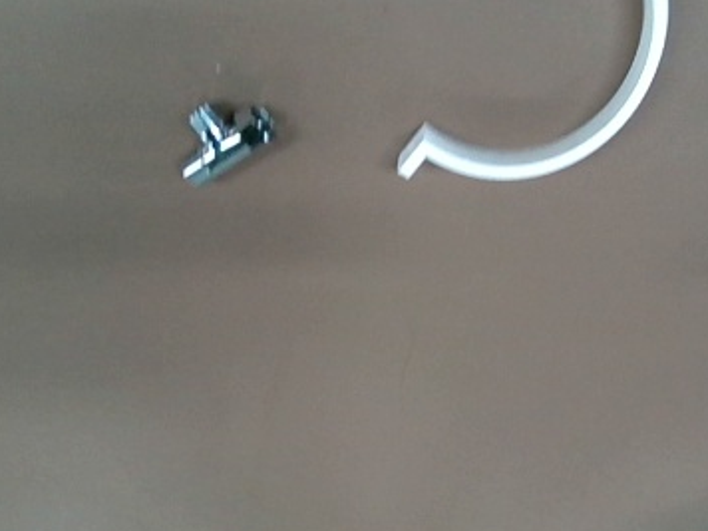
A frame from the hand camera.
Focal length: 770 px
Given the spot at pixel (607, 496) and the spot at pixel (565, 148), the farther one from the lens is the spot at pixel (607, 496).
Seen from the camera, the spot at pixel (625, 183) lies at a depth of 17.7 inches.
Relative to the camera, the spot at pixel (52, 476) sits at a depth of 23.4 inches.
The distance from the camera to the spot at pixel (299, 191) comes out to 18.7 inches.
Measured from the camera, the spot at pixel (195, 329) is 20.7 inches away.
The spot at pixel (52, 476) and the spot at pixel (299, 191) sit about 12.2 inches from each other.
